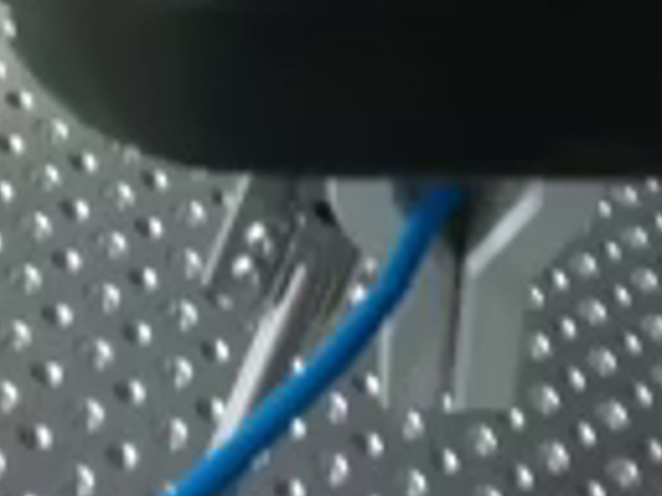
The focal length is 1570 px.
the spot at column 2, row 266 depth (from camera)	38.8 centimeters.
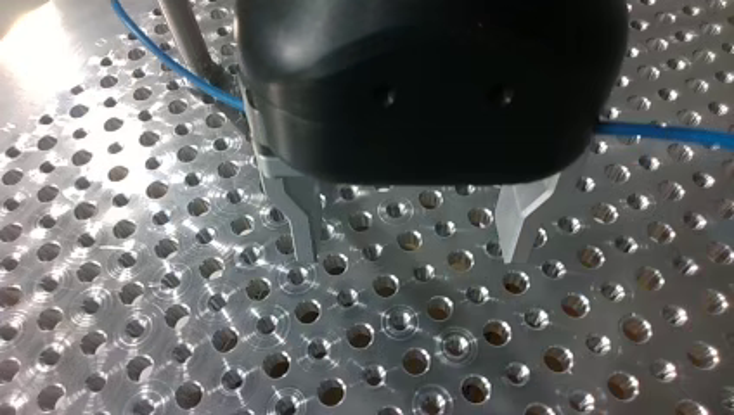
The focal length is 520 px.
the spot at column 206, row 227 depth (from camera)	20.2 centimeters.
